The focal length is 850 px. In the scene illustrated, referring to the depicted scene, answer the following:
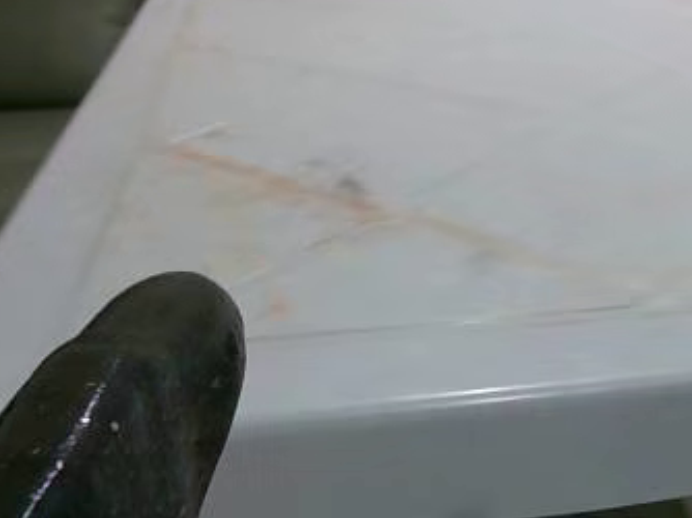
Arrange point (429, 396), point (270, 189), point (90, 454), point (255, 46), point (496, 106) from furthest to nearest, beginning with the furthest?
1. point (255, 46)
2. point (496, 106)
3. point (270, 189)
4. point (429, 396)
5. point (90, 454)

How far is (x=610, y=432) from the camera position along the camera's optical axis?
20.5 cm

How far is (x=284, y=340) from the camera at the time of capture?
0.741 feet

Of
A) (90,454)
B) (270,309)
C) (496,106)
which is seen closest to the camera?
(90,454)

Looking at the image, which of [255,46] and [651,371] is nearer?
[651,371]

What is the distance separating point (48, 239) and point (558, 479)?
0.178 meters

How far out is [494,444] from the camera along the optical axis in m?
0.203

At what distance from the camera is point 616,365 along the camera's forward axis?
0.208m

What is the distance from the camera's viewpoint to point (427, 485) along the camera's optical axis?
206mm

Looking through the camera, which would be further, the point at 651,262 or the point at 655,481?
the point at 651,262

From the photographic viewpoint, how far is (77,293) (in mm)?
252

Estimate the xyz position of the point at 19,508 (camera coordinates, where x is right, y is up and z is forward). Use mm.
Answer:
(-23, -18, 62)

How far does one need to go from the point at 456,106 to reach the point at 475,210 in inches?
4.12

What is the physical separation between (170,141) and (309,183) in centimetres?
7.5

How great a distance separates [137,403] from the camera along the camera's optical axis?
74mm

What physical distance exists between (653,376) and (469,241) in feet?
0.274

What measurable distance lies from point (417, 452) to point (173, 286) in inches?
4.73

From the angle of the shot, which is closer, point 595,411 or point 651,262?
point 595,411

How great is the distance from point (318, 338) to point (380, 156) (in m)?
0.127

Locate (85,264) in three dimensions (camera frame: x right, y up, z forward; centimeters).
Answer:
(-7.9, -0.2, 26.7)

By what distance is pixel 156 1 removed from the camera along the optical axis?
1.925ft

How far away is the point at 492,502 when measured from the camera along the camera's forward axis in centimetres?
21.0

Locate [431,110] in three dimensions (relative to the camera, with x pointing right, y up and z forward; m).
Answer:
(0.040, 0.067, 0.378)
